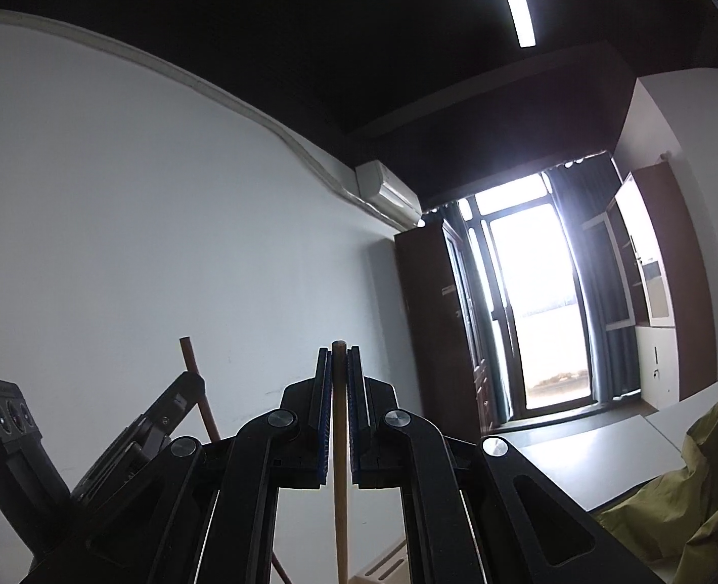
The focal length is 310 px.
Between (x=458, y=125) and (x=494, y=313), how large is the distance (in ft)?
6.359

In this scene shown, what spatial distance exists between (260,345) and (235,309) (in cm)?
17.0

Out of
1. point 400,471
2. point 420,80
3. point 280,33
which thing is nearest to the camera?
point 400,471

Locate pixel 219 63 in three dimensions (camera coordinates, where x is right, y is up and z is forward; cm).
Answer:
(-73.1, 122.5, 120.2)

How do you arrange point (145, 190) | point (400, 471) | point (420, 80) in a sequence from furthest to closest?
point (420, 80), point (145, 190), point (400, 471)

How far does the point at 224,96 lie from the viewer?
116.6 centimetres

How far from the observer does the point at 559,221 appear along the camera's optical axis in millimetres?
2710

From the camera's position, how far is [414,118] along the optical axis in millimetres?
2287

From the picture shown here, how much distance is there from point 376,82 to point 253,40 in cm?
100.7

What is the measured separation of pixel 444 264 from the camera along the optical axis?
228.1 centimetres

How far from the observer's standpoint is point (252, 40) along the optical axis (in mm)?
1281

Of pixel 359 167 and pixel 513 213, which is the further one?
pixel 513 213

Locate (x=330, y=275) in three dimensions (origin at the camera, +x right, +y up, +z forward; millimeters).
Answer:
(-153, 88, 1665)

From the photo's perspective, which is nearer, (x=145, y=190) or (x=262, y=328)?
(x=145, y=190)

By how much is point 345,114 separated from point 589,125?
7.864ft

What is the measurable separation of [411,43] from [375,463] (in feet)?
7.792

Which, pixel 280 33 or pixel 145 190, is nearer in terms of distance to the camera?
pixel 145 190

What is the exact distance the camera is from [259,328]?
1.148 m

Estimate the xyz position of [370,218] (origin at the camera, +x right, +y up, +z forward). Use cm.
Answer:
(9.3, 56.0, 232.8)

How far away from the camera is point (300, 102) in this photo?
5.979ft

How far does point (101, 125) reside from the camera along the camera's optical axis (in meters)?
0.664

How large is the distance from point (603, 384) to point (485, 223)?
7.189 ft

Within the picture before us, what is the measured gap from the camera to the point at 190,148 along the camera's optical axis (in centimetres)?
101.3
